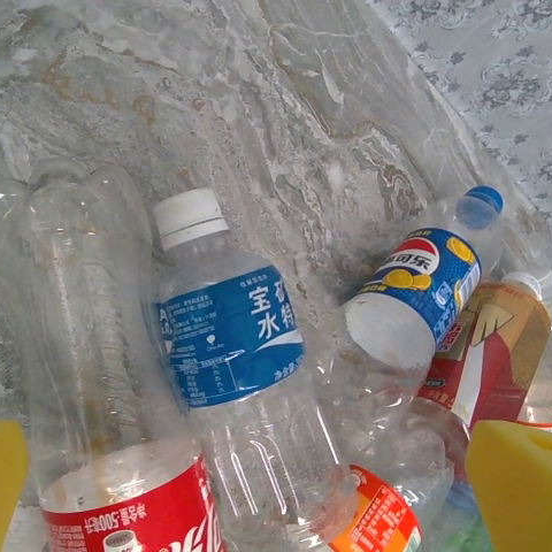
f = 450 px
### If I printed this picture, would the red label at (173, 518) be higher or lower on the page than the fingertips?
lower

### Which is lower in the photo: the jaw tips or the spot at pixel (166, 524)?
the spot at pixel (166, 524)

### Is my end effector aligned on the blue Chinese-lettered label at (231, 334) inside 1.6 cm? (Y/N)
N

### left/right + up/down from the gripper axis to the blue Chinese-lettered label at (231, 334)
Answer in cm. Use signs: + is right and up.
-0.5, -2.6

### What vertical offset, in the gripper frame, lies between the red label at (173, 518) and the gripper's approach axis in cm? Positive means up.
-6.7

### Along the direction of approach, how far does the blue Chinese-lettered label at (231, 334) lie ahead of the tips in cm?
8.4

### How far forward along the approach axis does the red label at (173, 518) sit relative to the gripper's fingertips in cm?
3.2

